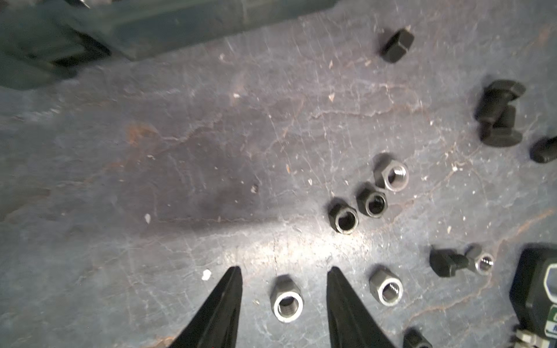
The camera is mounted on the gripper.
Question: If one sentence says the black nut at (393, 51) is not left of centre and another says the black nut at (393, 51) is not right of centre, which sentence is wrong, the first or the second?
Answer: The second

Question: Someone sees this photo reflected in a mirror. Which half, left or right, should they look at to find the silver nut at (385, 284)?
Answer: Left

